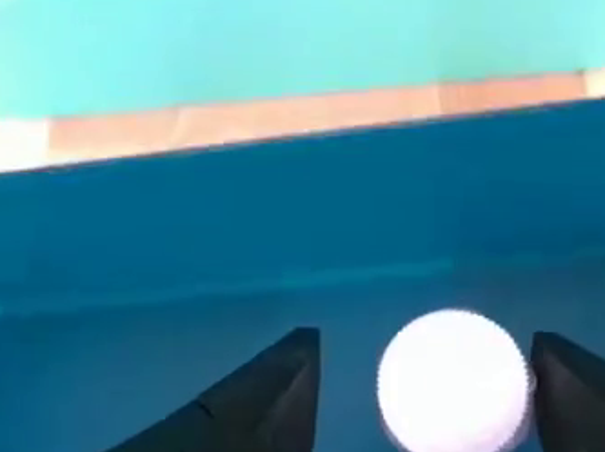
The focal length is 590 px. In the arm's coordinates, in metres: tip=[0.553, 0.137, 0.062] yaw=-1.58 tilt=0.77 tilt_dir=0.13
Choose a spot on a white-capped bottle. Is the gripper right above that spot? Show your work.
White-capped bottle: pixel (455, 389)
Going straight down, the gripper lands at: (428, 360)
Gap right in the image ≈ 0.004 m
Gap up in the image ≈ -0.007 m
Image right, in the arm's axes = (cos(yaw), sin(yaw)) = (cos(-1.58), sin(-1.58)) = (-0.009, -1.000)
Image up, in the arm's axes = (-sin(yaw), cos(yaw)) = (1.000, -0.009)
Move = gap right * image right + gap up * image up = 0.004 * (-0.009, -1.000) + (-0.007) * (1.000, -0.009) = (-0.007, -0.004) m
Target = tip + move = (0.553, 0.137) + (-0.007, -0.004) = (0.546, 0.133) m
Distance to move = sqrt((-0.007)^2 + (-0.004)^2) = 0.008 m
Lined up (within 0.02 m)? 0.008 < 0.02, so yes
